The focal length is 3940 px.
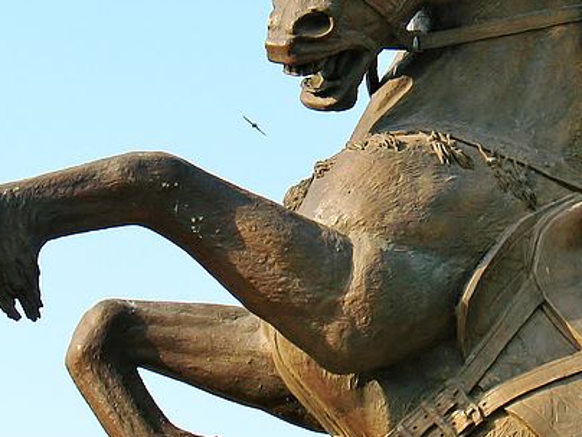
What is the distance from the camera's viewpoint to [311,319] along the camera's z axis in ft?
37.0

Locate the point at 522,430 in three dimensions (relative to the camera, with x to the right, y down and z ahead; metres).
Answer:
(0.66, 0.61, 11.32)

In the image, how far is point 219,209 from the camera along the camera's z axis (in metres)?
11.3

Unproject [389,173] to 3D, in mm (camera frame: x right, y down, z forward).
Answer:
(292, -132, 11650)

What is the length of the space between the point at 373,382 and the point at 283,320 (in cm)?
43

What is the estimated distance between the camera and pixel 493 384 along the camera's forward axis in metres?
11.5

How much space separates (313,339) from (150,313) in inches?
56.1

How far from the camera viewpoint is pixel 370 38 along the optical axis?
12103mm

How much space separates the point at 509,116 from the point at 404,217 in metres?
0.91

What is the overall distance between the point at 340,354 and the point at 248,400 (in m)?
1.23

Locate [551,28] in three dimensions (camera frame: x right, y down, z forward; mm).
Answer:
(830, -607, 12550)

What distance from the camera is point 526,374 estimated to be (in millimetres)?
11453

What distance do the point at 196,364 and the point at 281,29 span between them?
49.7 inches

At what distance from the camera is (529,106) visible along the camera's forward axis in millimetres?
12334

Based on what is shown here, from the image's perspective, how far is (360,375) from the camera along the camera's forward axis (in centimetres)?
1159

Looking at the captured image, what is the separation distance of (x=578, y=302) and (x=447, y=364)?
0.45 meters

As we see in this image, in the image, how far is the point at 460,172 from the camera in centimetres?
1176

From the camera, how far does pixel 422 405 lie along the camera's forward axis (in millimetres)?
11498
